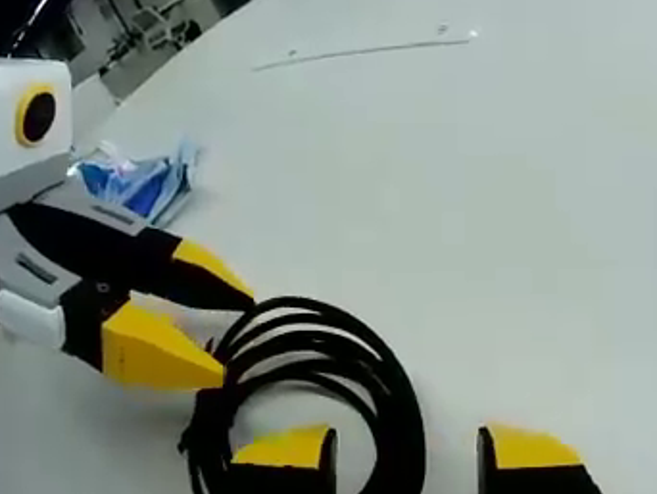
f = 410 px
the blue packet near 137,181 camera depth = 34.1 cm.
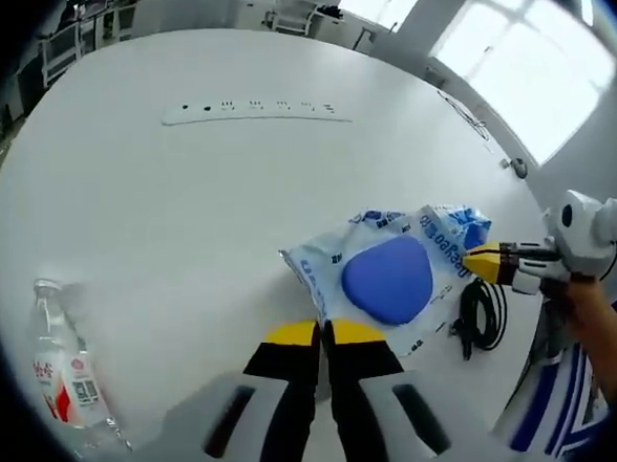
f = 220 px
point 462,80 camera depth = 143.9 cm.
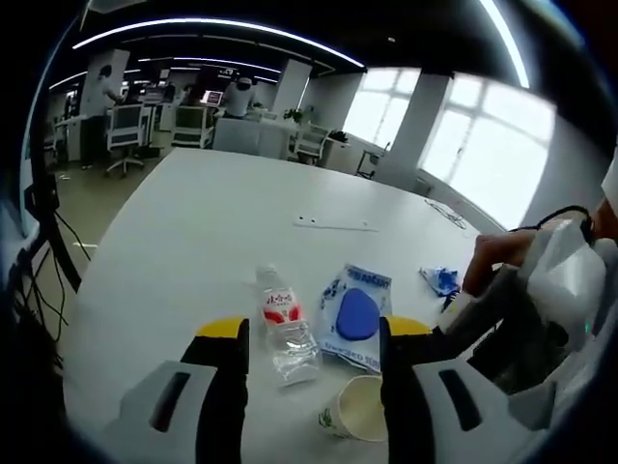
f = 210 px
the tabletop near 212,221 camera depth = 40.3 cm.
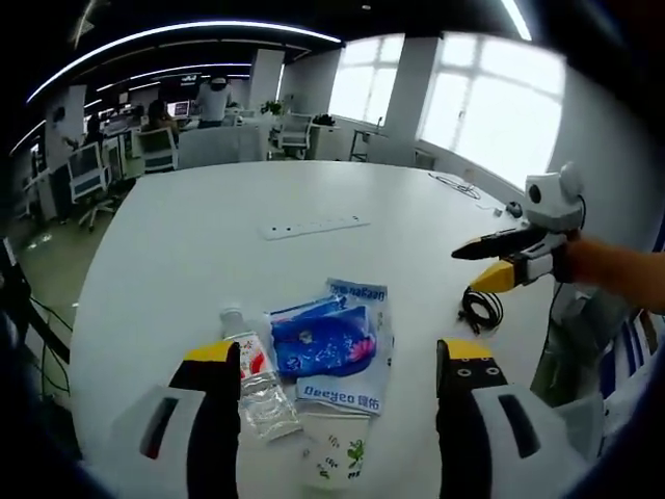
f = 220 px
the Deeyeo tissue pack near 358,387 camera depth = 22.6 cm.
